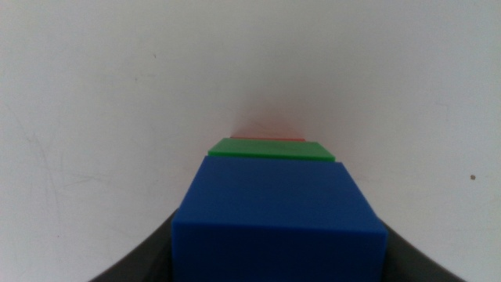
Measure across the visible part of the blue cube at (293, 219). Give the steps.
True size ≈ 5.8 cm
Edge pixels: (173, 219), (378, 219)
Size in pixels = 378 − 173 = 205 px
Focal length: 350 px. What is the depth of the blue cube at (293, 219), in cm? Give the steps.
Depth = focal length × true size / size in pixels = 350 × 5.8 / 205 = 9.9 cm
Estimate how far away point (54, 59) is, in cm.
23.4
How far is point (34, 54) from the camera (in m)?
0.23
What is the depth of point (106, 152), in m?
0.24
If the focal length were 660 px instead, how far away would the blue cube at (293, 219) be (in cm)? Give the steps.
Depth = focal length × true size / size in pixels = 660 × 5.8 / 205 = 18.7 cm
